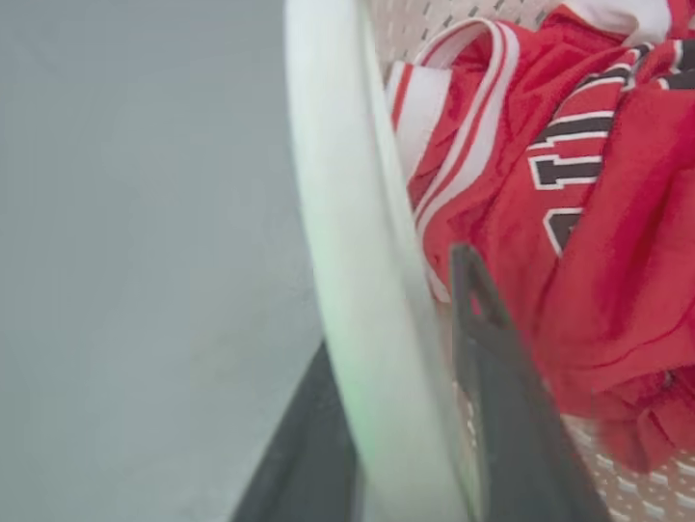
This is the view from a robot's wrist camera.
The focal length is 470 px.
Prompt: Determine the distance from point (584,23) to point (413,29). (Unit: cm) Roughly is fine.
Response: I'd say 8 cm.

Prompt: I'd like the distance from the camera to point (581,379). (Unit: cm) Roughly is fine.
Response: 18 cm, roughly.

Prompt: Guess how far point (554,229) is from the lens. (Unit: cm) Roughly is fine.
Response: Its depth is about 18 cm.

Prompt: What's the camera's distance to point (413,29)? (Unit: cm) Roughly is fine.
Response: 19 cm.

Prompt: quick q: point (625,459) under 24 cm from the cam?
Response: yes

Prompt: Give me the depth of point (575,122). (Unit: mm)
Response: Close to 173 mm.

